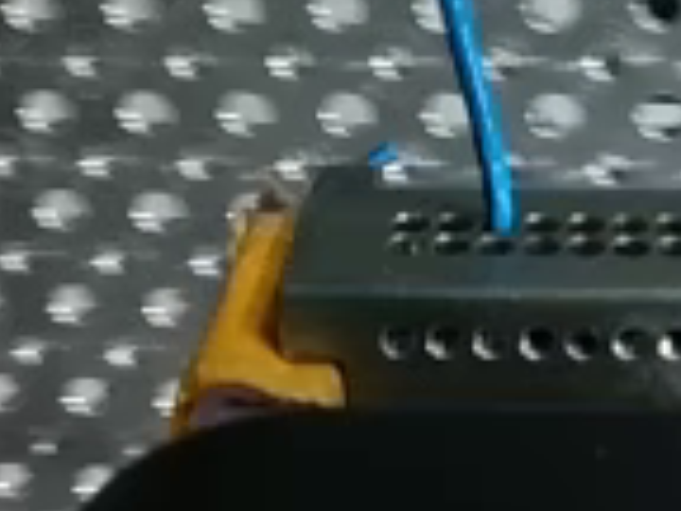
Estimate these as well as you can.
1. Find which of the connector @ x=532, y=272 and the point at x=196, y=314 lies farther from the camera.
the point at x=196, y=314
2. Could you check if the point at x=148, y=257 is closer to the camera than 0.4 meters?
yes
3. Range to the point at x=546, y=257 (m)?
0.119 meters
4. Next, the distance between the point at x=409, y=130 and the connector @ x=532, y=272. I need it in m.
0.155 meters
5. The point at x=409, y=130 is how far from the camera (m)?
0.269 meters
